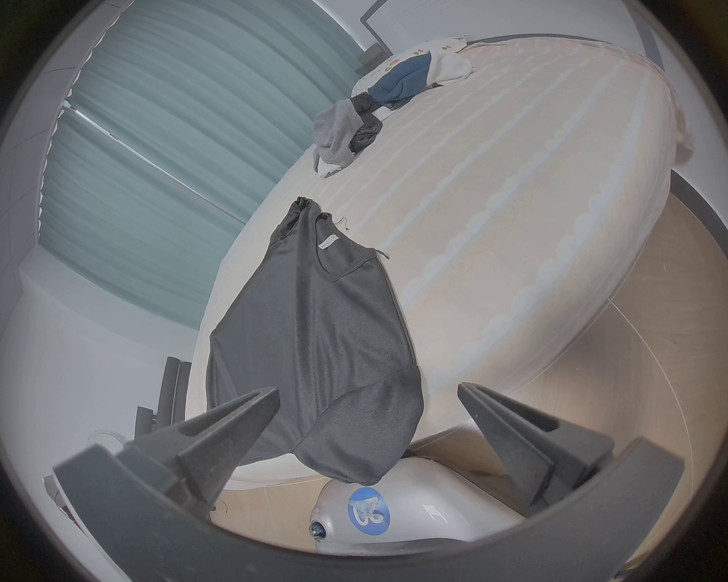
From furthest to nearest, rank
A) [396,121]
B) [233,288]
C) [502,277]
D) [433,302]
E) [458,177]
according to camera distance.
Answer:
[233,288], [396,121], [458,177], [433,302], [502,277]

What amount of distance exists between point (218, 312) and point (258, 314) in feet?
1.77

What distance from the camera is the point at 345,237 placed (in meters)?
0.29

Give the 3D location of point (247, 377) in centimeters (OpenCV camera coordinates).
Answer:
(-21.1, 15.6, 30.7)

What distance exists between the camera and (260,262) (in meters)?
0.53

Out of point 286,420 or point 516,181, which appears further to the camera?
point 286,420

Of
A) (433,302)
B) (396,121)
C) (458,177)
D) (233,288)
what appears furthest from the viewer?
(233,288)

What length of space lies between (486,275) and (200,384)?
2.976 ft

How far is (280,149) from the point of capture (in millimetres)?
1223

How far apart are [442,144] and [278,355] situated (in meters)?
0.40

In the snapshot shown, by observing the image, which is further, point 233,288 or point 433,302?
point 233,288

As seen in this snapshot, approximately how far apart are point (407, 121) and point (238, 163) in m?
1.46

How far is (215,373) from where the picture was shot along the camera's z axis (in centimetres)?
44.5

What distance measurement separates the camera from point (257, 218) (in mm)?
1030

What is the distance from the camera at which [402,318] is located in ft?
0.56

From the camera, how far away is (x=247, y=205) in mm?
1403

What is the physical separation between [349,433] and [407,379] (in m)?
0.08

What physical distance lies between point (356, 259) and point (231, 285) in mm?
734

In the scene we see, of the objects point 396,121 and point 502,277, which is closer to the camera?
point 502,277

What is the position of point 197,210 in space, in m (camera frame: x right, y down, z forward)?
(-1.395, -0.678, 1.265)

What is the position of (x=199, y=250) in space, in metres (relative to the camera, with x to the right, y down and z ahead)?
(-1.534, -0.379, 1.481)

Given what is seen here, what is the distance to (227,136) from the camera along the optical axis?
1.02 metres

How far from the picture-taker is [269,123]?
3.513 ft
